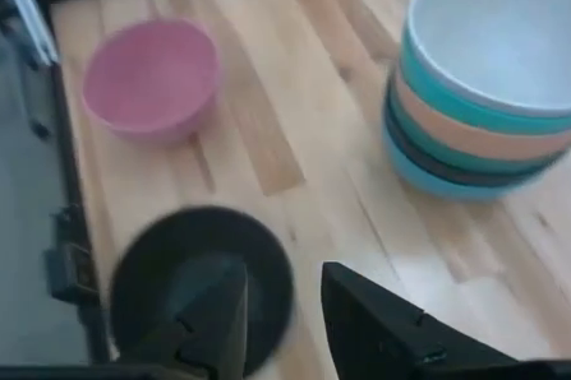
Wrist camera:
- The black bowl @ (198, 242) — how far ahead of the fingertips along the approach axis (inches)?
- about 9.7 inches
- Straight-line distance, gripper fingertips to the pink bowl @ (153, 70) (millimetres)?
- about 431 millimetres
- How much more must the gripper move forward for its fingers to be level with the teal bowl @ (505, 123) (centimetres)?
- about 17.1 centimetres
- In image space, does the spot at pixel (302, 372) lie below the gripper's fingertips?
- yes
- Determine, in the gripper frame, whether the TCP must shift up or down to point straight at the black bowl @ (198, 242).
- down
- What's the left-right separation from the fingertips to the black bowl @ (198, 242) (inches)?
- left: 2.0 inches
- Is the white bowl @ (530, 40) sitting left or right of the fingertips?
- right
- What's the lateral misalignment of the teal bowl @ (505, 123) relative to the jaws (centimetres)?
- right: 15.7 centimetres
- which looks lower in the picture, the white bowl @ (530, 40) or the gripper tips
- the gripper tips
